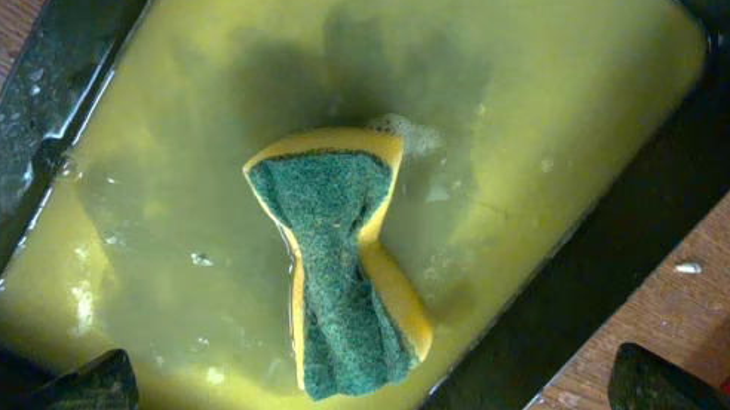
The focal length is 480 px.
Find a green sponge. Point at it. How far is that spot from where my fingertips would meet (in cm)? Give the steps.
Where the fingertips would meet: at (371, 374), depth ≈ 9.5 cm
Green sponge: at (321, 177), depth ≈ 14.7 cm
Ahead = object depth − fingertip depth = 14.7 − 9.5 = 5.2 cm
Right of the fingertips ≈ -1.6 cm
Down from the fingertips ≈ -4.2 cm
Total distance = √(ahead² + right² + down²) = √(5.2² + (-1.6)² + (-4.2)²) = 6.9 cm
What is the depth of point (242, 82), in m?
0.167
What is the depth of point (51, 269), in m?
0.183
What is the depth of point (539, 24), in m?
0.166
